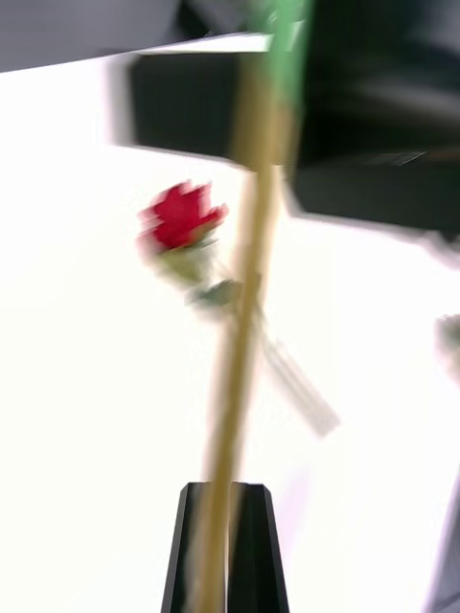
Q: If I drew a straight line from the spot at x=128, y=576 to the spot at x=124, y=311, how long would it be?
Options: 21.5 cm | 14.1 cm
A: 21.5 cm
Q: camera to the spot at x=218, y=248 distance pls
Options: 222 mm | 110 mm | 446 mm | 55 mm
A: 446 mm
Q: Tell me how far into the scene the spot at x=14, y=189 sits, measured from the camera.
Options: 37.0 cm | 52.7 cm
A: 37.0 cm
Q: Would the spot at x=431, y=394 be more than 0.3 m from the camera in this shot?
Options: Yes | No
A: Yes
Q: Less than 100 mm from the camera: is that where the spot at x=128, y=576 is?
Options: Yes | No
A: No
